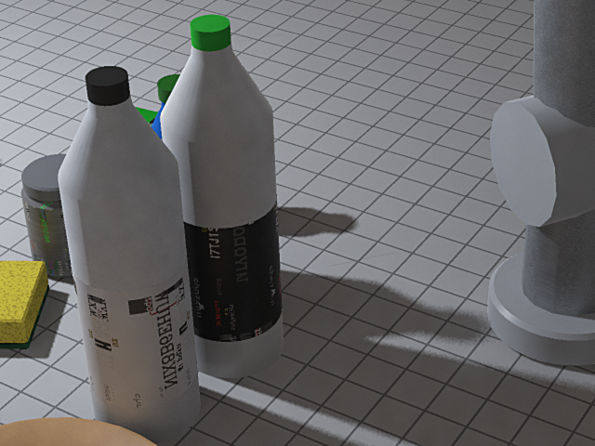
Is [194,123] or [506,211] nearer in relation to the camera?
[194,123]

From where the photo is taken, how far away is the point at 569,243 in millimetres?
1106

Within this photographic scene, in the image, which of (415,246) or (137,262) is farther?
(415,246)

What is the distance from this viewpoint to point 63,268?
125.9 centimetres

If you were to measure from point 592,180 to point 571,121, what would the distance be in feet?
0.16

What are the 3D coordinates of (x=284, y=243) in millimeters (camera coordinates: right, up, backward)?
(-13, -20, -1307)

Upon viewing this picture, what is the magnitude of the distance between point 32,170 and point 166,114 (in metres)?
0.25

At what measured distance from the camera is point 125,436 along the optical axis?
1058 millimetres

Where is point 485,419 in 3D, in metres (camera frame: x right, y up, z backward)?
(0.153, -0.160, -1.094)

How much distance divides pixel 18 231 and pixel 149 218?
41.0 cm

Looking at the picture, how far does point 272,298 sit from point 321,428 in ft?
0.38

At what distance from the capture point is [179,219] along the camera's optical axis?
1.00 m

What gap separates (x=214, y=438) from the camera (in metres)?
1.08

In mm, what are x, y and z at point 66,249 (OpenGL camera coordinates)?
(-214, -25, -1247)

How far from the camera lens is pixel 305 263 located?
4.197 ft

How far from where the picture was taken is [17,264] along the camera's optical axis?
1.24m

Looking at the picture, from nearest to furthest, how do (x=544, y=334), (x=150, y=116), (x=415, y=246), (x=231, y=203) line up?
(x=231, y=203), (x=544, y=334), (x=415, y=246), (x=150, y=116)

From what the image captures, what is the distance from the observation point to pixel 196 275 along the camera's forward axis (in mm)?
1091

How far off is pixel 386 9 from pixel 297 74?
206 millimetres

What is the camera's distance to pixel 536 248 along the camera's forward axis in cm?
112.9

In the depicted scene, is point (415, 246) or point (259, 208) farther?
point (415, 246)

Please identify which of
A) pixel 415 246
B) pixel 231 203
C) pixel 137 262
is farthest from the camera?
pixel 415 246

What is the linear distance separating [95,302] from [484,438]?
329 millimetres
